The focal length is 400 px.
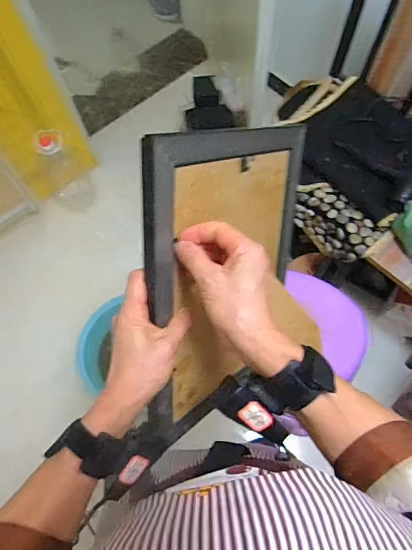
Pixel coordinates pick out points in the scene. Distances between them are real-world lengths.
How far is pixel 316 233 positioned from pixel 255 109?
45.7 cm

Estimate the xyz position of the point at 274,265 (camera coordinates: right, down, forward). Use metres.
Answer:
(0.095, -0.014, 0.561)

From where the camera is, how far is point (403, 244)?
3.522 feet

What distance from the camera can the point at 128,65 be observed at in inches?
77.47

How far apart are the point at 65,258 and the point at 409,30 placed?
1.375 m

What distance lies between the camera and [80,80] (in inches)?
70.28

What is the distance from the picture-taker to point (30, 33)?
1.317m

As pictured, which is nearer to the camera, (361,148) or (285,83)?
(361,148)

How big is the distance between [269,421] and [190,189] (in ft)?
0.730

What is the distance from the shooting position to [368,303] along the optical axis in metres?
1.510

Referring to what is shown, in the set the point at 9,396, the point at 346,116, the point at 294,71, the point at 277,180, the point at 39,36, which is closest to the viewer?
the point at 277,180

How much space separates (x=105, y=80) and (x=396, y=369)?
1.719 m

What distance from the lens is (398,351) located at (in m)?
1.433

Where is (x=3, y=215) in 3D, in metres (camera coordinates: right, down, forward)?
(-0.758, -0.222, 1.518)

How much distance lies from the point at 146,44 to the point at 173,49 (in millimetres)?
142

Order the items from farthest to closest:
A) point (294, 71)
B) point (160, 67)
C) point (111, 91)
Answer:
point (160, 67) → point (111, 91) → point (294, 71)

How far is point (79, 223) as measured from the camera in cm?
164.4

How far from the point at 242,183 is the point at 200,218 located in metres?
0.075

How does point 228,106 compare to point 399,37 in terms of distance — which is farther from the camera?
point 228,106

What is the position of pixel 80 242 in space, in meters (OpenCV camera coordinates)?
(-0.513, -0.133, 1.655)

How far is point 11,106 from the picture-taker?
1.364 m

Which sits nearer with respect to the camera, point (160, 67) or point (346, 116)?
point (346, 116)

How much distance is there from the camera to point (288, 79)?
67.09 inches
